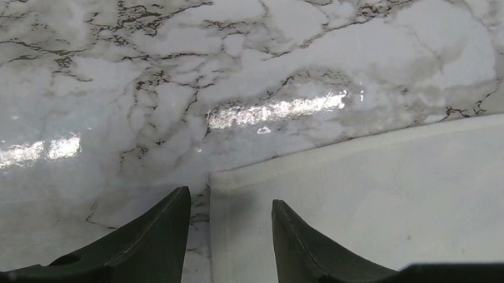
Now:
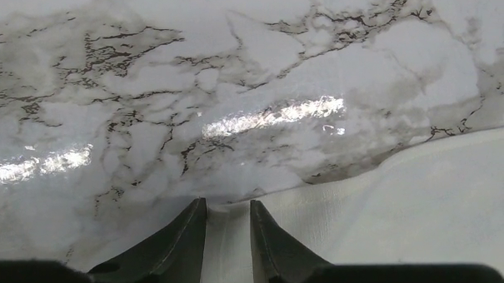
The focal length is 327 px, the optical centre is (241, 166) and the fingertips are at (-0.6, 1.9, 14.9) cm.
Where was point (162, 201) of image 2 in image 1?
[184, 161]
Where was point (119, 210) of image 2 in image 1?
[143, 167]
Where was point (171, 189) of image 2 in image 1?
[193, 150]
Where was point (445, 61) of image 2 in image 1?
[464, 41]
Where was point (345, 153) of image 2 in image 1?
[362, 127]
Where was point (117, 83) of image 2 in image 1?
[147, 42]
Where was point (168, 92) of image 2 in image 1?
[195, 55]
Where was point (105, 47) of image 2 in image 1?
[136, 6]
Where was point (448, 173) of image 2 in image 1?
[461, 154]
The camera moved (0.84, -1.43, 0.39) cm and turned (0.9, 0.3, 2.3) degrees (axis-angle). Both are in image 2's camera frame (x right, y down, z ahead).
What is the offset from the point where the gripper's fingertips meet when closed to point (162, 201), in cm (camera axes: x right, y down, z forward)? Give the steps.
In image 1: (184, 161)
Lens distortion: small
Without the rotation = (184, 161) rotated by (-0.9, -0.3, -2.3) degrees = (182, 168)
Parallax in y = 168 - 201 = -33 px
Pixels from centre = 168 - 166 = 2 px
Depth = (focal length * move down - pixels from centre * move ahead) / parallax = (327 * (-1.43) - 2 * 0.39) / (-33) = (-467.61 - 0.78) / (-33) = -468.39 / (-33) = 14.2 cm
Right of the camera = (x - centre x) * depth / focal length = (162 - 241) * 14.2 / 327 = -3.4 cm
Down from the camera = (y - centre y) * depth / focal length = (201 - 166) * 14.2 / 327 = 1.5 cm
Offset = (right, down, depth) - fingertips = (-3.4, 1.5, 14.2) - (-0.6, 1.9, 14.9) = (-2.8, -0.4, -0.7) cm
Would closing now pinch that exact spot? maybe
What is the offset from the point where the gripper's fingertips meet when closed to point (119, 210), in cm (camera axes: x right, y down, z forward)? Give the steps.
In image 1: (143, 167)
Lens distortion: small
Without the rotation = (143, 167) rotated by (-0.9, -0.3, -2.3) degrees = (141, 176)
Parallax in y = 176 - 210 = -34 px
Pixels from centre = 176 - 166 = 10 px
Depth = (focal length * move down - pixels from centre * move ahead) / parallax = (327 * (-1.43) - 10 * 0.39) / (-34) = (-467.61 - 3.9) / (-34) = -471.51 / (-34) = 13.9 cm
Right of the camera = (x - centre x) * depth / focal length = (119 - 241) * 13.9 / 327 = -5.2 cm
Down from the camera = (y - centre y) * depth / focal length = (210 - 166) * 13.9 / 327 = 1.9 cm
Offset = (right, down, depth) - fingertips = (-5.2, 1.9, 13.9) - (-0.6, 1.9, 14.9) = (-4.6, 0.0, -1.0) cm
Would closing now pinch that exact spot? maybe
